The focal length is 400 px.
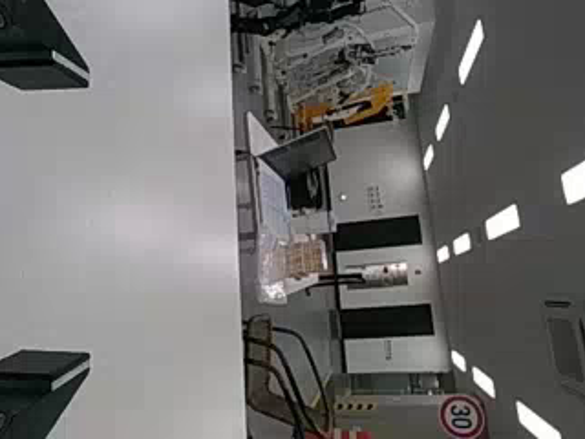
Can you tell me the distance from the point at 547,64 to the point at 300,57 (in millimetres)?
2733

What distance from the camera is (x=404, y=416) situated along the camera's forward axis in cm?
741.1

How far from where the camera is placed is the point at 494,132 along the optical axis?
5157mm

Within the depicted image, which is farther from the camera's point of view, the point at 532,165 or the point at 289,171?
the point at 532,165

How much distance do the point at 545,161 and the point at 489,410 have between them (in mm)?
4762

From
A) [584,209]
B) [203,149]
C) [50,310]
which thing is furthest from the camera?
[584,209]

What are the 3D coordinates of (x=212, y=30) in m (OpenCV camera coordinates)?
(-0.133, -0.317, 0.654)

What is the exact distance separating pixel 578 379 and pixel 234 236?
13.797 ft

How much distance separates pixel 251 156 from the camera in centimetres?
121.6

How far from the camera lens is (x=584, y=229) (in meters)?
3.306

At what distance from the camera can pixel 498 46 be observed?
4.718m

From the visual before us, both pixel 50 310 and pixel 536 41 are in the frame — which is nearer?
pixel 50 310

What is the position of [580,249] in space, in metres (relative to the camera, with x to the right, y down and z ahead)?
(2.401, 0.252, 3.402)

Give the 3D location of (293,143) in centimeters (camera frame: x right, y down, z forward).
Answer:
(0.1, -25.3, 132.4)

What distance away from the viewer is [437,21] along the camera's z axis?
7175 mm

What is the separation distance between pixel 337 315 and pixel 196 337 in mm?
9140

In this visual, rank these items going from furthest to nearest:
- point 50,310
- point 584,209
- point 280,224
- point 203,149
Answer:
point 584,209, point 280,224, point 203,149, point 50,310

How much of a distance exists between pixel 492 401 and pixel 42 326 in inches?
299.85

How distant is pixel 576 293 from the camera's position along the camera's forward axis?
354.7 centimetres

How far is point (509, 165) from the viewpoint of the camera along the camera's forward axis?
476.8 centimetres

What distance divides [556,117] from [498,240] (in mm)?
2255

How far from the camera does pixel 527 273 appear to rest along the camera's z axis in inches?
180.12

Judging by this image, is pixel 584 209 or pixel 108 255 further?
pixel 584 209
